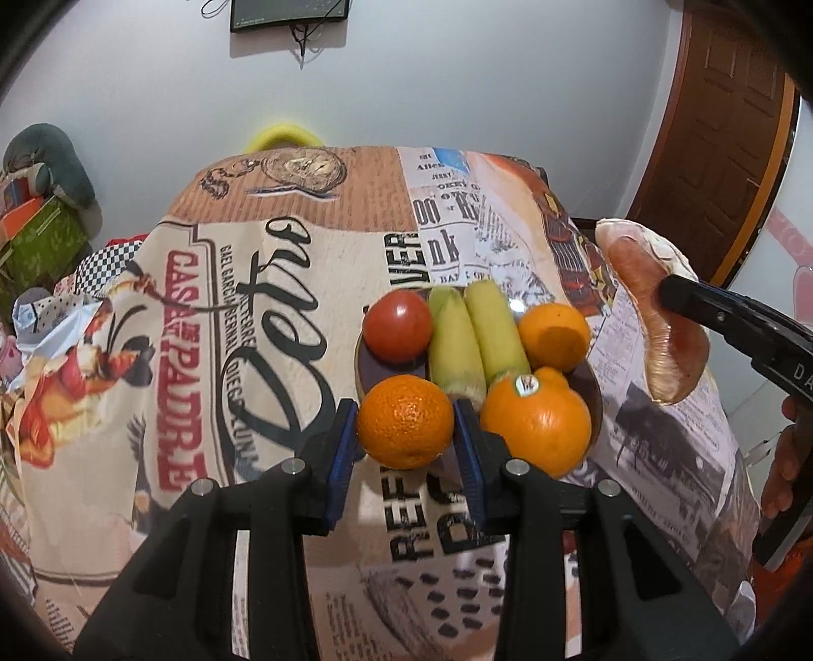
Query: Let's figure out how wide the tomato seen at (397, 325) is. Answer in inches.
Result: ~1.9 in
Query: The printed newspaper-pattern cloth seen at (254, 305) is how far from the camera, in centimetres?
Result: ~23.8 cm
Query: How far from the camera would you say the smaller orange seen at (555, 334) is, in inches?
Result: ~8.5 in
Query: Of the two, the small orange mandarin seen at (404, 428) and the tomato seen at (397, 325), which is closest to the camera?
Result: the small orange mandarin
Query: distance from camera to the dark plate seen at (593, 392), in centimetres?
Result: ~21.4 cm
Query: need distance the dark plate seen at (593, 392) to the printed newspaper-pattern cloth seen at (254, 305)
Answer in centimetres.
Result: ~28.5 cm
